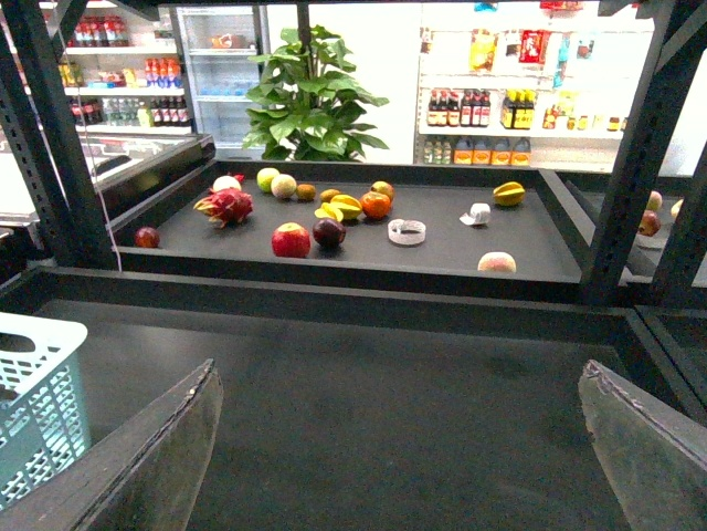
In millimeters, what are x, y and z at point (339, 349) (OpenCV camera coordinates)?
(-26, 138, 774)

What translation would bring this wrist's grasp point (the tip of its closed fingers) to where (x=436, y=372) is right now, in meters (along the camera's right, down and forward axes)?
(0.127, 0.144, 0.621)

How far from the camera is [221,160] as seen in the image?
160.5cm

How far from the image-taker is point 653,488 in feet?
0.251

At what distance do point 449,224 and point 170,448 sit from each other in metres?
1.203

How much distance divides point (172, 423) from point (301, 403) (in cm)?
61.4

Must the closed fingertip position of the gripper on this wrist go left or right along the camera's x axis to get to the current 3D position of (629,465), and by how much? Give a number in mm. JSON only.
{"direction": "right", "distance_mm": 44}

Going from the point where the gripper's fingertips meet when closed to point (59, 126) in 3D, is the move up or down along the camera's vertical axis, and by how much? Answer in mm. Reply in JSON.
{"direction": "up", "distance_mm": 295}

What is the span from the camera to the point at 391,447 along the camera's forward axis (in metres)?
0.597

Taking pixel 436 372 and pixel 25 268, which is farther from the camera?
pixel 25 268

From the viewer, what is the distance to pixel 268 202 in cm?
137.6

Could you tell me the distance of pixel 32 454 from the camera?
0.469 m

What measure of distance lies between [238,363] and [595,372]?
0.712m

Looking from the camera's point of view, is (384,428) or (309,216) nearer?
(384,428)

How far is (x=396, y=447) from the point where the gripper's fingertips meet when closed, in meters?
0.545

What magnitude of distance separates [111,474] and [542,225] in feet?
4.216

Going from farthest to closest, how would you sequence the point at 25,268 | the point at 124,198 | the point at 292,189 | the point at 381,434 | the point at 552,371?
the point at 292,189, the point at 124,198, the point at 25,268, the point at 552,371, the point at 381,434

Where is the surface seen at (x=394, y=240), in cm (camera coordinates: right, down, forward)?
(10.4, -7.7, 113.6)

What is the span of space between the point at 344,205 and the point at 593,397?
1189 millimetres

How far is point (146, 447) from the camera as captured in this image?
72mm

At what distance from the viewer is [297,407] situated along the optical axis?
0.659 metres

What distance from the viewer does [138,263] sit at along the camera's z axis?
97.9 centimetres

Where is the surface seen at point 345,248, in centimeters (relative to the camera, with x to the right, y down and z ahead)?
(-2.3, -5.6, 111.4)

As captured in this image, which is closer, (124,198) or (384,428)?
(384,428)

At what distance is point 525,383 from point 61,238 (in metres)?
0.953

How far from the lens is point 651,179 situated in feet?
2.190

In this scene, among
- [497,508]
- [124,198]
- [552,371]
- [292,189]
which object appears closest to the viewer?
[497,508]
